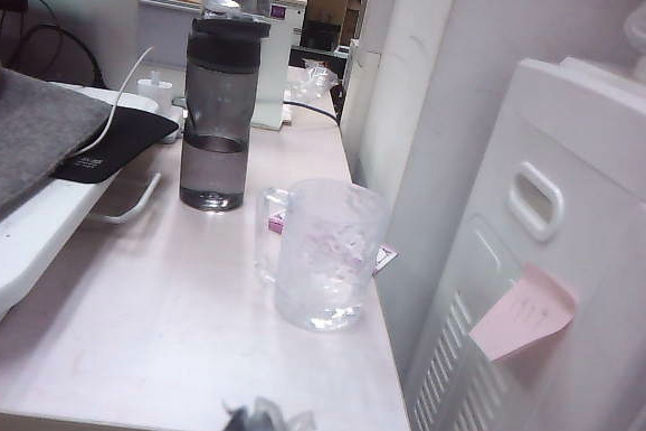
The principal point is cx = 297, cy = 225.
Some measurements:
where is the dark grey flask relative to the camera? answer as x, y, z in centimetres, using x right, y down, z forward.
(-7.9, -11.2, 50.6)
